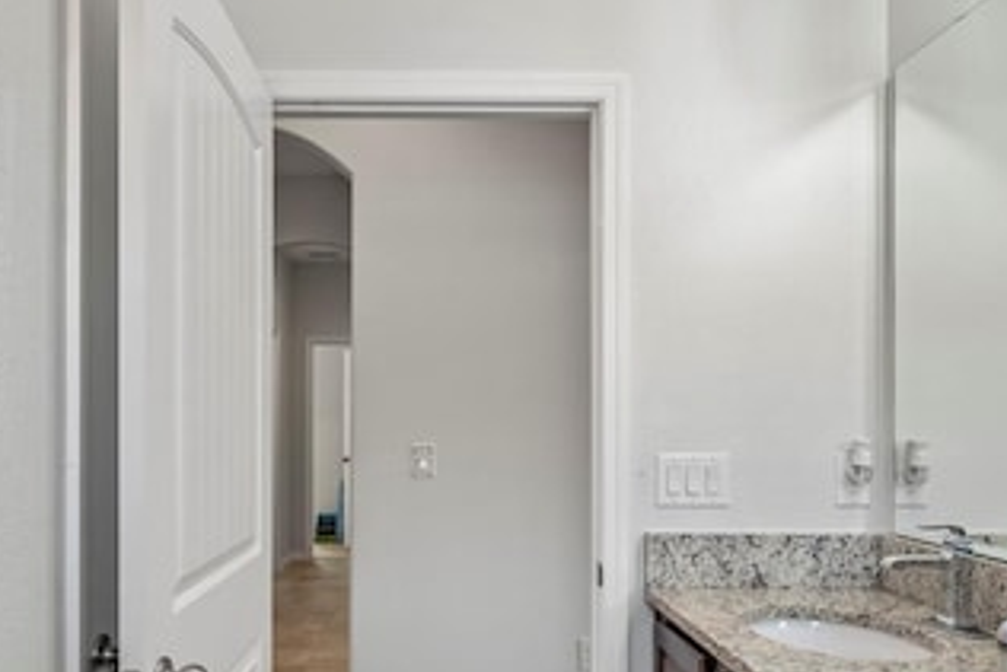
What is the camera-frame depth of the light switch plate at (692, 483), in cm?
190.5
